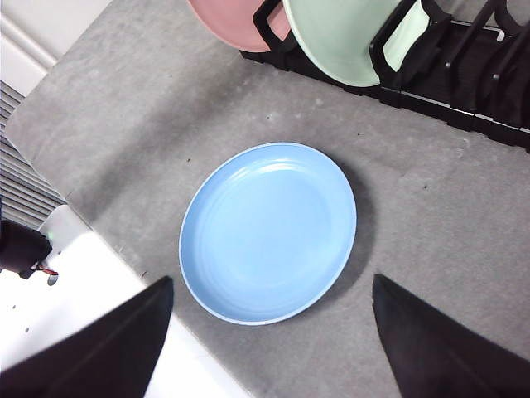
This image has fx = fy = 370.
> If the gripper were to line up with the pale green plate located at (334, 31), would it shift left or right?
right
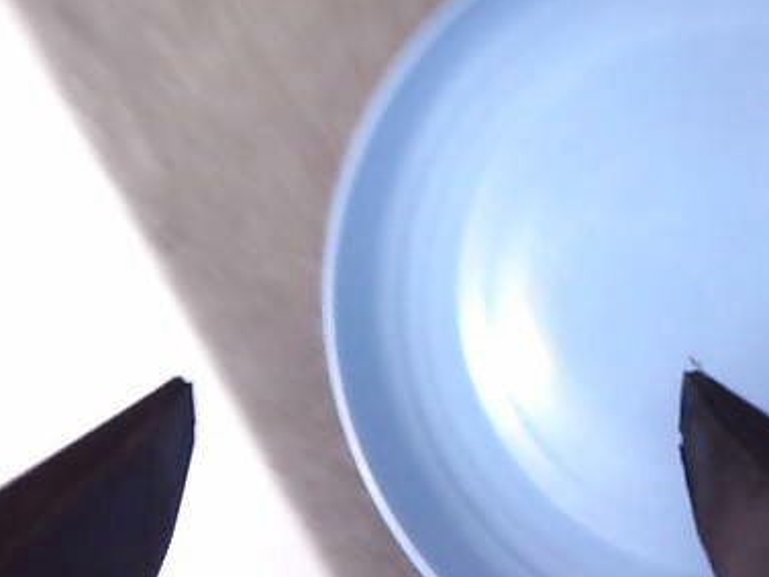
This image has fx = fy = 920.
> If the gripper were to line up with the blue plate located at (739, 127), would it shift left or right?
right
